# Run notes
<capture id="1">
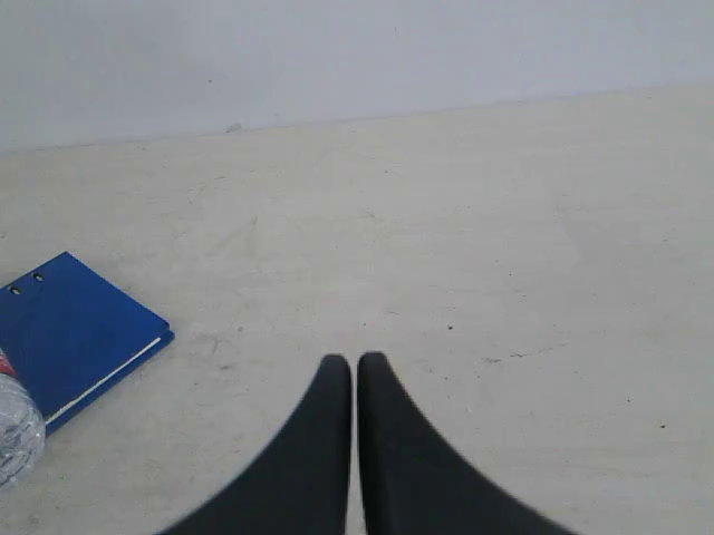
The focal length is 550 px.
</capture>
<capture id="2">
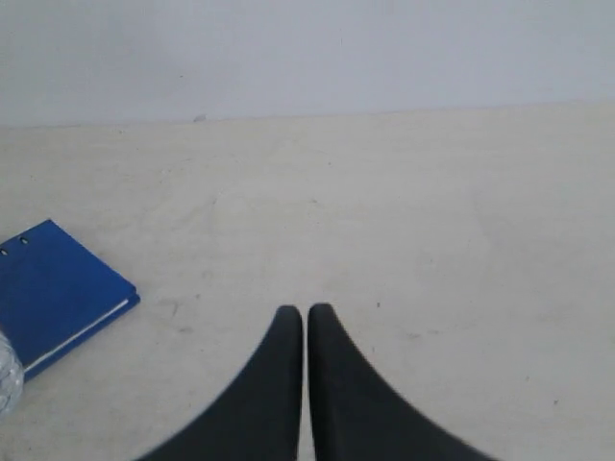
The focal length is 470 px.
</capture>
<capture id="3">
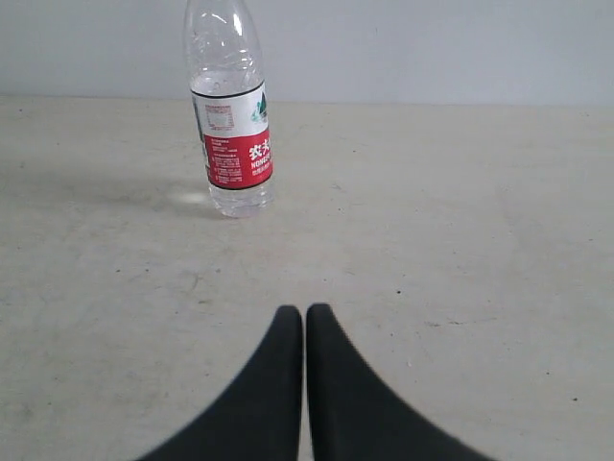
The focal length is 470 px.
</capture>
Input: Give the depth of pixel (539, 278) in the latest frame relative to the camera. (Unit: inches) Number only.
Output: 14.6
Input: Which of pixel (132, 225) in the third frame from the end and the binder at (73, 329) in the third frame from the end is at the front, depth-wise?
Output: binder at (73, 329) in the third frame from the end
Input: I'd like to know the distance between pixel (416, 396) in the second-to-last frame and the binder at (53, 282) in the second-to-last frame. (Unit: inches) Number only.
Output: 12.0
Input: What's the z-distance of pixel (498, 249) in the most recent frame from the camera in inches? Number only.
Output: 15.7
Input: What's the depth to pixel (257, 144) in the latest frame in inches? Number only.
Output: 15.8
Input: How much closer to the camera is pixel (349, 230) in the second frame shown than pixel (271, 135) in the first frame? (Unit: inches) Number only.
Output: 8.7
